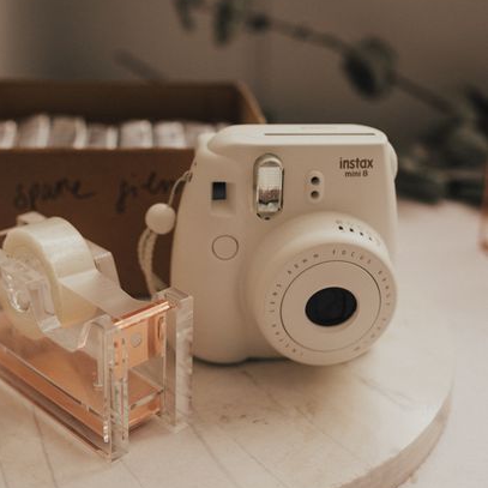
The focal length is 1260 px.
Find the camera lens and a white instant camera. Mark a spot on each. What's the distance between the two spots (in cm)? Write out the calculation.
Camera lens: at (331, 306), depth ≈ 61.1 cm
White instant camera: at (289, 242), depth ≈ 59.5 cm
Difference in the image plane ≈ 3.7 cm
Depth difference = 61.1 - 59.5 = 1.6 cm
Straight-line distance = √(difference in the image plane² + depth difference²) = √(3.7² + 1.6²) = 4.0 cm
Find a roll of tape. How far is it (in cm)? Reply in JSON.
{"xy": [50, 261], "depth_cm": 58.7}
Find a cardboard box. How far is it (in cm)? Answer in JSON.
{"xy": [83, 172], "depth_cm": 68.5}
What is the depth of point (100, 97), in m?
0.826
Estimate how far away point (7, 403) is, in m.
0.610
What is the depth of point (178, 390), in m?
0.588
